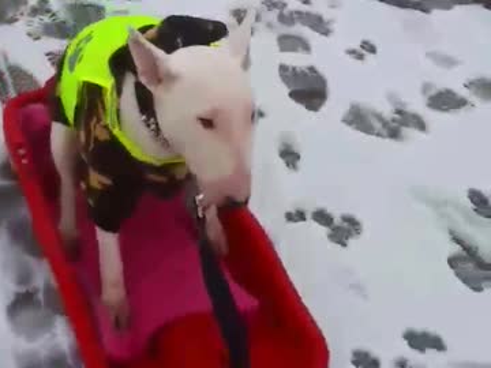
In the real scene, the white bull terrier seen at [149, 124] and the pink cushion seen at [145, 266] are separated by 1.5 feet, point to point.
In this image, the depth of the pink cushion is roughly 9.2 feet.
